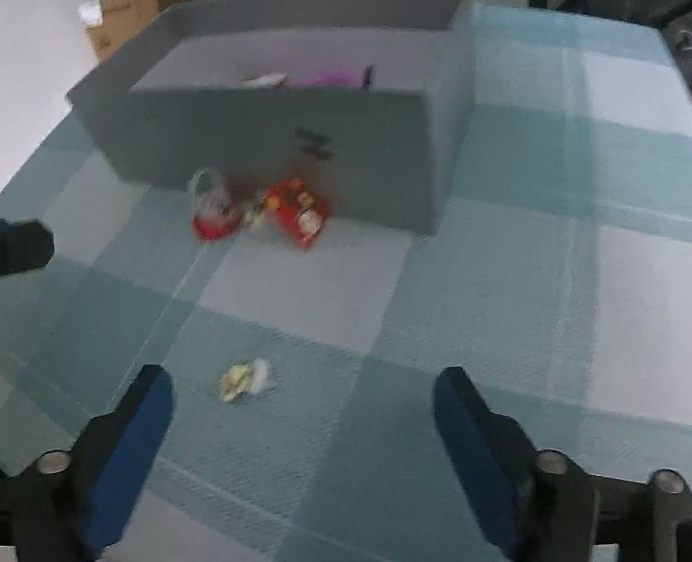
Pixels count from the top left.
If I drew a straight line from pixel 434,182 to pixel 153,334, how long would it be, in inches? 4.7in
Is pixel 154,238 farther from the camera than pixel 615,254, or is it the other way around? Pixel 154,238
Determine whether pixel 643,146 is positioned at a distance of less than 15in from the camera. Yes or no? Yes
Pixel 302,21 and pixel 434,182: which is further from the camera? Pixel 302,21
